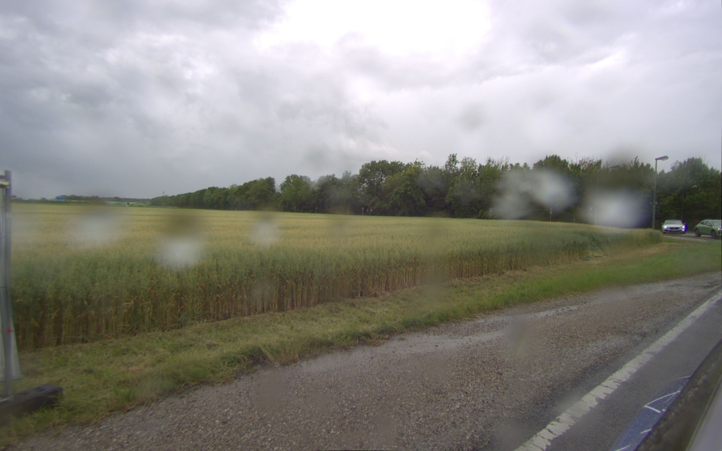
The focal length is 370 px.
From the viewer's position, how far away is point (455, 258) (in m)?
10.7

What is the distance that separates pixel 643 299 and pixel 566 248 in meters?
8.61

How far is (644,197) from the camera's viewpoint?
55.2 meters

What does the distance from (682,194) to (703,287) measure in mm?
61464

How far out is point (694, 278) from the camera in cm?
1020

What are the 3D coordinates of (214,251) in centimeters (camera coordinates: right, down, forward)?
(-274, 57, 724)

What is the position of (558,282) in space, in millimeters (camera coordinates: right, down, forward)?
(4591, 1330, 8461)

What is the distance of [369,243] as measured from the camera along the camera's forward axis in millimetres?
9903

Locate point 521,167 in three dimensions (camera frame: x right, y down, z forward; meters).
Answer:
(32.03, -9.96, 72.38)

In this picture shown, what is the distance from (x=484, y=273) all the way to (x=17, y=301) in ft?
34.3

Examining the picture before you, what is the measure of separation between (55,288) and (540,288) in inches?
331

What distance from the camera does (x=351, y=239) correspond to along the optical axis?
11038 mm

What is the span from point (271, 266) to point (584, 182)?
68.9 m

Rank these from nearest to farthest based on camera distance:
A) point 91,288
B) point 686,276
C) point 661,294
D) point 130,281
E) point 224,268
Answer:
point 91,288, point 130,281, point 224,268, point 661,294, point 686,276

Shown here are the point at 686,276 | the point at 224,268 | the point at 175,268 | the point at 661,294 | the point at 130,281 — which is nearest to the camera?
the point at 130,281

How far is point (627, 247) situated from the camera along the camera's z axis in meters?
19.5

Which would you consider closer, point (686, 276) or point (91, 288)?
point (91, 288)

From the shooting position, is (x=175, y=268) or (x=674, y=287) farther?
(x=674, y=287)

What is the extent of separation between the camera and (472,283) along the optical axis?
9244 millimetres

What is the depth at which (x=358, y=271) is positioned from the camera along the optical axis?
8.22 m

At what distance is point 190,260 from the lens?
21.3 feet

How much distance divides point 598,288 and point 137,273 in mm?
9246

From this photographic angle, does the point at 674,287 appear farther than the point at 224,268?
Yes
